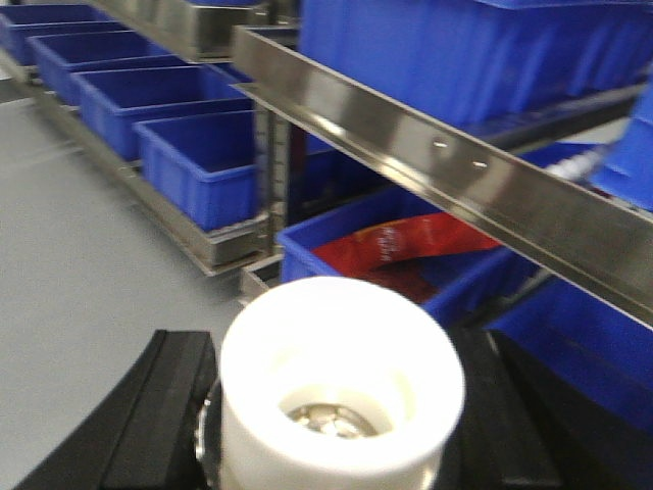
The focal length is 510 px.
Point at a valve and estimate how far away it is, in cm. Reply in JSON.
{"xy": [343, 382], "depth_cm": 10.4}
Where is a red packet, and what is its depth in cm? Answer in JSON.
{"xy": [407, 245], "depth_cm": 127.4}
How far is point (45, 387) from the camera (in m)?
1.255
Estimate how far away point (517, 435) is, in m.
0.085
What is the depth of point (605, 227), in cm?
51.1
